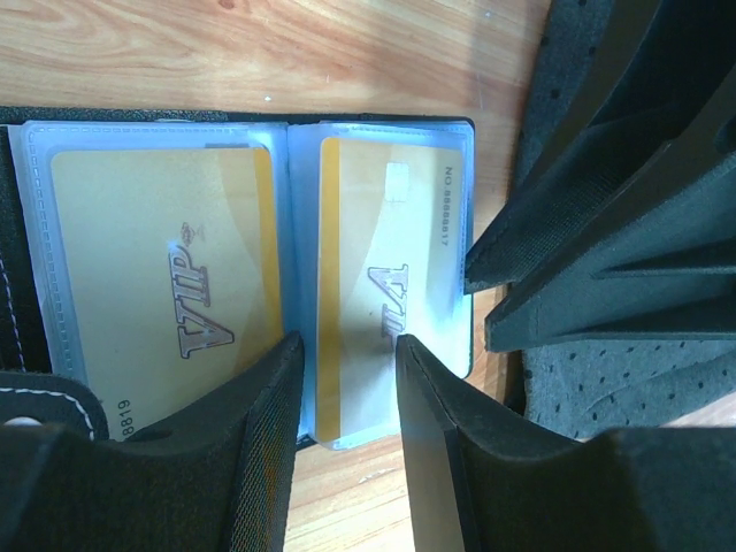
Input: distance from camera to point column 376, row 106?
[1] 0.085 meters
[2] 0.164 meters
Output: [2] 0.164 meters
Input: Is it point column 376, row 274 or point column 37, row 96 that's farther from the camera?
[1] point column 37, row 96
[2] point column 376, row 274
Output: [2] point column 376, row 274
Input: Any idea how far point column 254, row 522 is from point column 376, row 106?
[1] 0.226 meters
[2] 0.129 meters
Output: [2] 0.129 meters
Input: Estimate the camera's range to point column 659, row 197.
[1] 0.179 meters
[2] 0.125 meters
Output: [2] 0.125 meters
Input: How far away from the viewer does point column 334, row 488 sit?
[1] 0.324 meters
[2] 0.175 meters
[3] 0.602 meters
[4] 1.117 meters
Output: [2] 0.175 meters
